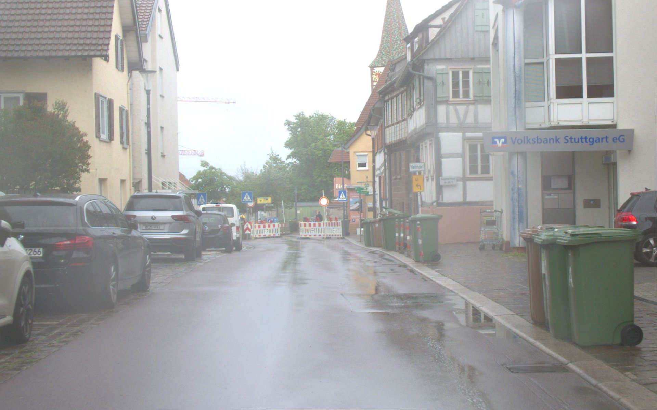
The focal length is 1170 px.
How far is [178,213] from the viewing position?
26.9m

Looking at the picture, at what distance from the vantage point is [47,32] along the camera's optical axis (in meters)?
39.1

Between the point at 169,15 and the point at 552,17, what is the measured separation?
2995 centimetres

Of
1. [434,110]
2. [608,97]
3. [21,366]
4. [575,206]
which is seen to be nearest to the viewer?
[21,366]

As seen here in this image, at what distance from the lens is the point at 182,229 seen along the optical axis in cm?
2693

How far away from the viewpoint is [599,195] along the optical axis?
29.6 metres

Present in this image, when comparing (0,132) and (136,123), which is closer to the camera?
(0,132)

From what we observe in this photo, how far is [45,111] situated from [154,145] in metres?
19.6

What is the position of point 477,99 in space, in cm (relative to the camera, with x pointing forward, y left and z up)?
(4240, -546, 365)

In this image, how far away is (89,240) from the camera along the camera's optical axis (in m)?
14.2

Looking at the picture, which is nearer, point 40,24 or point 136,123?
point 40,24

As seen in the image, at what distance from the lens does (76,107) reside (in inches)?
1262

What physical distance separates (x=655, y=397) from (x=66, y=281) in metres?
7.96

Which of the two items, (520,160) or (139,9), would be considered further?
(139,9)

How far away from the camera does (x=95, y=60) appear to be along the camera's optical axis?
129ft

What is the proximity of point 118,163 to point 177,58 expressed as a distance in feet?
57.1

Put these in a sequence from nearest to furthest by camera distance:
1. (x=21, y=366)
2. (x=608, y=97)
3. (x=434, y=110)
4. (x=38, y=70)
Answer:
(x=21, y=366) → (x=608, y=97) → (x=38, y=70) → (x=434, y=110)

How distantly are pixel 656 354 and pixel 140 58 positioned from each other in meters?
39.2

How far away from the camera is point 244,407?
8.06m

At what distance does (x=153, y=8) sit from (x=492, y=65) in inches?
700

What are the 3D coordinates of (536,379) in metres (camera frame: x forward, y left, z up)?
(9.38, -1.68, -1.42)

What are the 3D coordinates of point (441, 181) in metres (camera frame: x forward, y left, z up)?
(44.34, -4.36, 0.72)

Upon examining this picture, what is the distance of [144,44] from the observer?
46.9 meters
